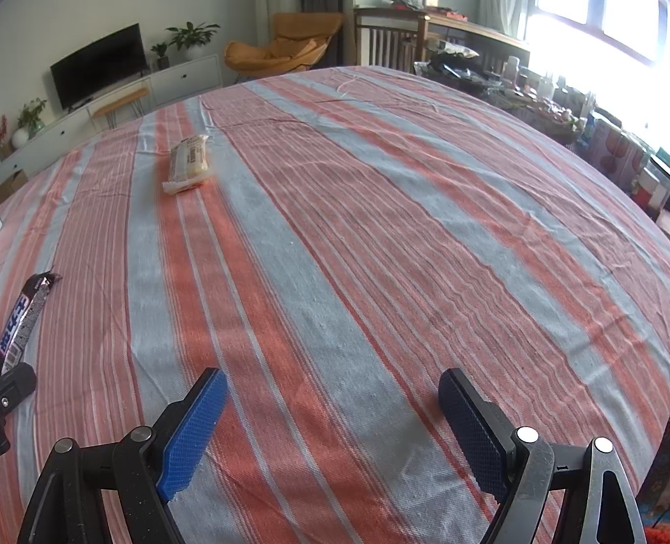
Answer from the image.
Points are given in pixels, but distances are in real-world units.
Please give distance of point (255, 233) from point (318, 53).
Roughly 1895 mm.
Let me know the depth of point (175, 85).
Roughly 1919 mm.
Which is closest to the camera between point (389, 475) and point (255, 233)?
Point (389, 475).
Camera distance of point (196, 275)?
Roughly 154 mm.
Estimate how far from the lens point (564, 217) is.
Roughly 195 mm.
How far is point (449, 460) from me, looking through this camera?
Roughly 92 mm.
